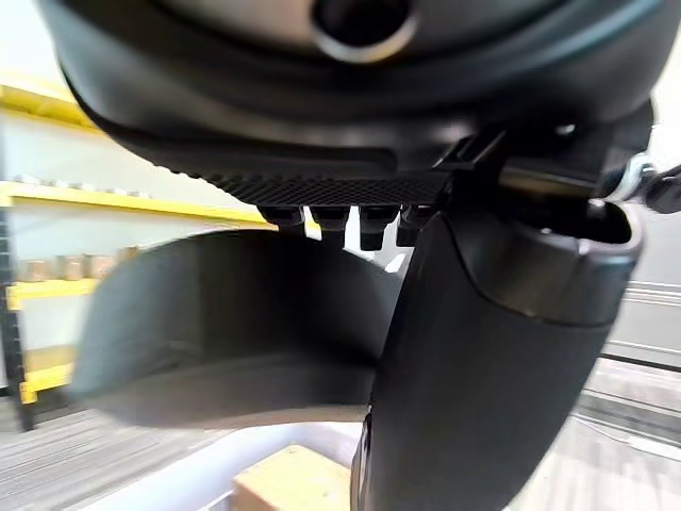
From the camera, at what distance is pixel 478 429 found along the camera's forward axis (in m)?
0.078

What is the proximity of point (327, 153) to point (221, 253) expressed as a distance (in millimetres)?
64

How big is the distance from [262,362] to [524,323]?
7.4 cm

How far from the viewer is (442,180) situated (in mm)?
71

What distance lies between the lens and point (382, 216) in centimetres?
10.9

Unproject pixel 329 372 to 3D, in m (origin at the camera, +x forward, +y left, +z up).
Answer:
(0.103, 0.008, -0.033)

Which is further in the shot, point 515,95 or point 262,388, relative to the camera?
point 262,388

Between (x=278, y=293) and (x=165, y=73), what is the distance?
0.229 feet

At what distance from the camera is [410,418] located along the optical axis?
0.082m

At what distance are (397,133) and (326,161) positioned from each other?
14 millimetres

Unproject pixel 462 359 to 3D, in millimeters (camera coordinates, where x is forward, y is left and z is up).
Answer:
(71, -24, -20)

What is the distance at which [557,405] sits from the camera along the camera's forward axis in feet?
0.239

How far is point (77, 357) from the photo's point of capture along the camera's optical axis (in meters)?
0.114

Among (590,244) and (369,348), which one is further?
(369,348)

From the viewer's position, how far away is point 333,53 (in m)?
0.048

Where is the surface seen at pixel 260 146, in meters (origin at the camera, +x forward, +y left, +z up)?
(0.060, 0.018, 0.023)

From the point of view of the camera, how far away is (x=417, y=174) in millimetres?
69

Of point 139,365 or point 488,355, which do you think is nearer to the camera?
point 488,355

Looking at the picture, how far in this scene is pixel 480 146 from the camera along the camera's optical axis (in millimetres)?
63

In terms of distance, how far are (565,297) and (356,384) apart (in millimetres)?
68
